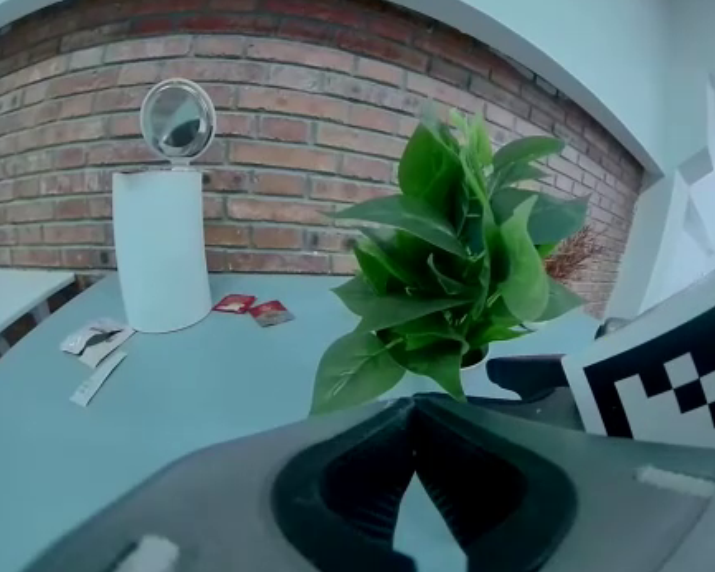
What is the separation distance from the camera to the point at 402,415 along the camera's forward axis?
90 mm

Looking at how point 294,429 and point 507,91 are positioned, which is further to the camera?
point 507,91

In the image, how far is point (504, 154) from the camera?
158 mm

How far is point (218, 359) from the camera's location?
0.287m

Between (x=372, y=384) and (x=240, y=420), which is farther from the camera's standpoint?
(x=240, y=420)

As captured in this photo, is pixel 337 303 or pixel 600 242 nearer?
pixel 337 303

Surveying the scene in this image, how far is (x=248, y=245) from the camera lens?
0.537 metres

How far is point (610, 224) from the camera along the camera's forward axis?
2.529ft

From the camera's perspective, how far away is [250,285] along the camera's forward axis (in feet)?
1.624

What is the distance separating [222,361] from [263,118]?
0.457 meters

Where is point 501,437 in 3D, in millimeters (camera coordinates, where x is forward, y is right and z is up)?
(60, 41, -47)

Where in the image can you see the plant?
(456,258)

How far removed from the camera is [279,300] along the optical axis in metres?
0.447

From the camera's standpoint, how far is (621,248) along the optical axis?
86.1 cm

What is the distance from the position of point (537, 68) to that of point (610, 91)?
31.7cm

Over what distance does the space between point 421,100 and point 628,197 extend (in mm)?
1207

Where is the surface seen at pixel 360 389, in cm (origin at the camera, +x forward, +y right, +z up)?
(15.0, 0.1, -6.4)

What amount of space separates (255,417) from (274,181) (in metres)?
0.448
